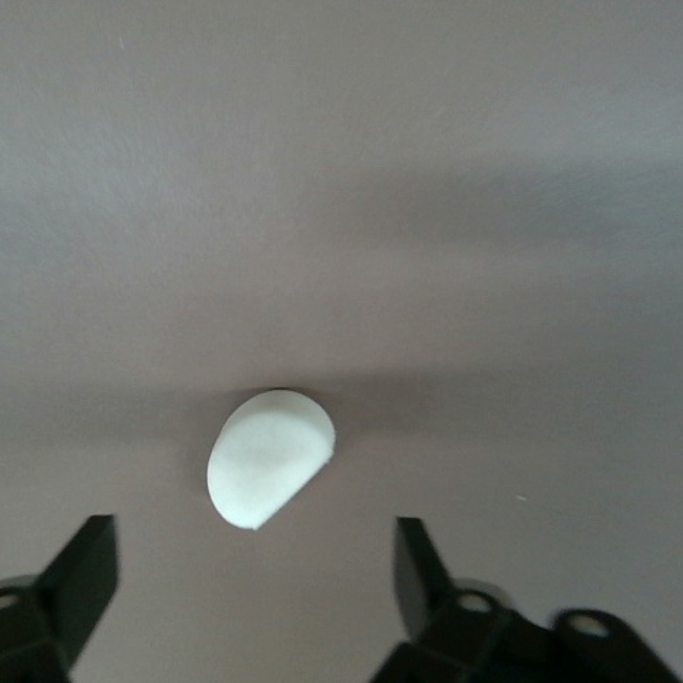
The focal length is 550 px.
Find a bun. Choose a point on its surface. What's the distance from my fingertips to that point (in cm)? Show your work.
Where the fingertips would meet: at (254, 556), depth ≈ 16.4 cm
Bun: at (268, 458), depth ≈ 24.5 cm
Forward = object depth - fingertip depth = 24.5 - 16.4 = 8.1 cm
Right of the fingertips ≈ 0.1 cm
Down from the fingertips ≈ -1.3 cm
Distance = sqrt(forward^2 + right^2 + down^2) = sqrt(8.1^2 + 0.1^2 + (-1.3)^2) = 8.2 cm
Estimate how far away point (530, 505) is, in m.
0.278
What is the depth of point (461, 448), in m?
0.272
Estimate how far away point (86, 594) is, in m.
0.131
